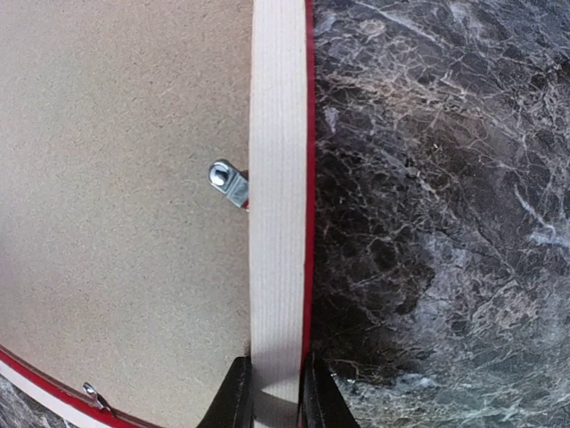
point (444, 45) depth estimate (centimetres): 8.3
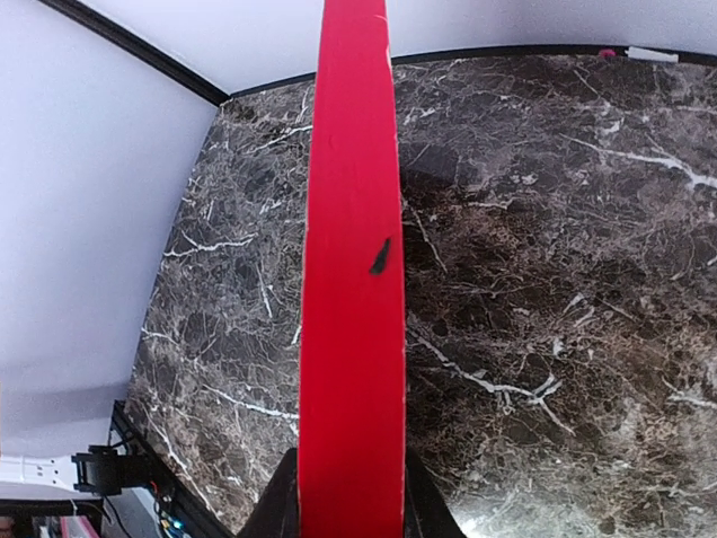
point (479, 178) depth estimate (centimetres): 38.3
